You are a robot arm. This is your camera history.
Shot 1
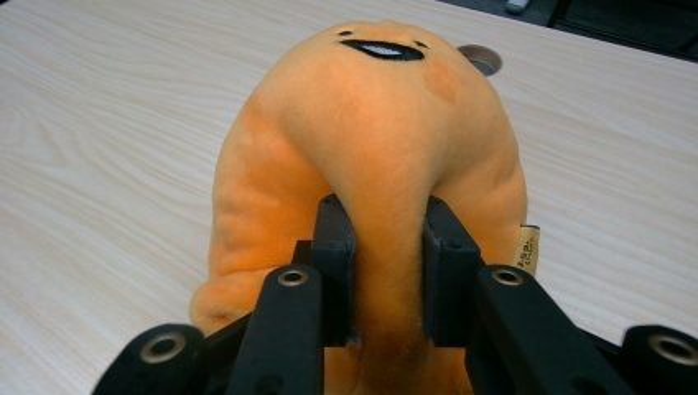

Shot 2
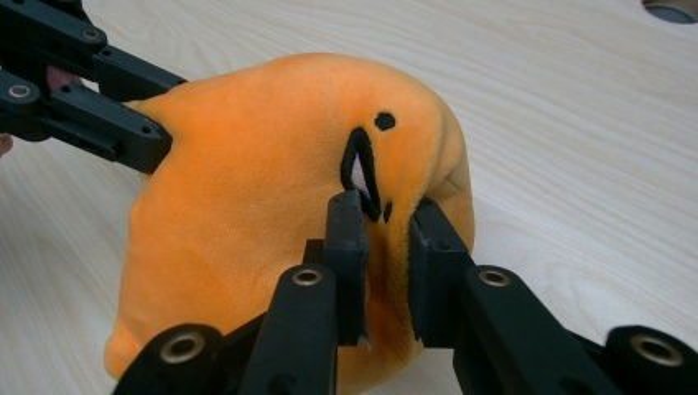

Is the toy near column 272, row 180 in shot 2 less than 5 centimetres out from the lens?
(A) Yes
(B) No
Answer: (B) No
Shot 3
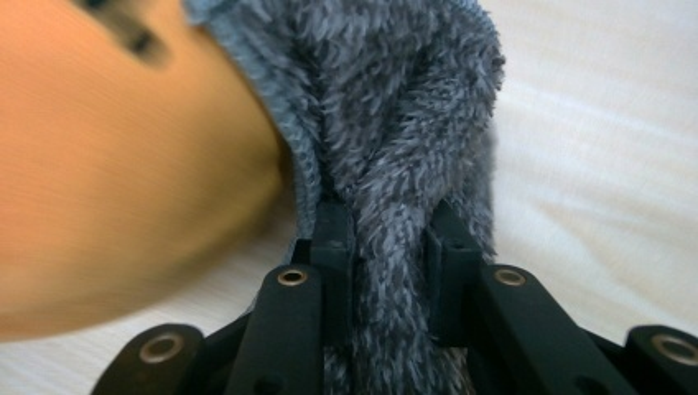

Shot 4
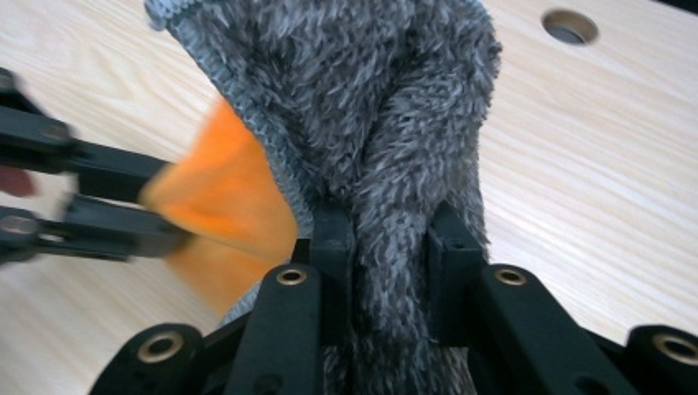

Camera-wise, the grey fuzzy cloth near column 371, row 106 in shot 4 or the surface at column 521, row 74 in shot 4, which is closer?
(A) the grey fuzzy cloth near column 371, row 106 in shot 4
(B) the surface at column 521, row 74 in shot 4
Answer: (A) the grey fuzzy cloth near column 371, row 106 in shot 4
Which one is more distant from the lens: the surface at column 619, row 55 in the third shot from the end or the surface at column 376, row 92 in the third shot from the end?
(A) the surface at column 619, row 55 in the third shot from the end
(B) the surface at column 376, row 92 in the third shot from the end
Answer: (A) the surface at column 619, row 55 in the third shot from the end
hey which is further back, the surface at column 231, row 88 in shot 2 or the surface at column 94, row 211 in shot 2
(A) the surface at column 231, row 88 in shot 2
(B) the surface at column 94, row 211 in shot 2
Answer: (B) the surface at column 94, row 211 in shot 2
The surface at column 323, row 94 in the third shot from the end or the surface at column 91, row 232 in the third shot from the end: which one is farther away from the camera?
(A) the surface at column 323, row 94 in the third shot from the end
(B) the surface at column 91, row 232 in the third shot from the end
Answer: (B) the surface at column 91, row 232 in the third shot from the end
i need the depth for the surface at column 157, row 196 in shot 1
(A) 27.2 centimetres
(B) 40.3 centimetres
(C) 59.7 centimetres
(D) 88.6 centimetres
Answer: (A) 27.2 centimetres
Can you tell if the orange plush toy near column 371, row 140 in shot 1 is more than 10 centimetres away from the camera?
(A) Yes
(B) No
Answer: (B) No
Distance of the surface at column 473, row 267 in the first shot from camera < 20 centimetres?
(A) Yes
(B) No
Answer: (A) Yes
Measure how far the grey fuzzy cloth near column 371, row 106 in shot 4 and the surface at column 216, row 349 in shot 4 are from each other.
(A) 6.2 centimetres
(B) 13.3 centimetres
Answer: (A) 6.2 centimetres
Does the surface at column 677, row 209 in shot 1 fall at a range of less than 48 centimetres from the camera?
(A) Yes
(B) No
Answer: (A) Yes
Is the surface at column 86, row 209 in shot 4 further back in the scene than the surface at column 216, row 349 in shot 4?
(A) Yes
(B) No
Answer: (A) Yes
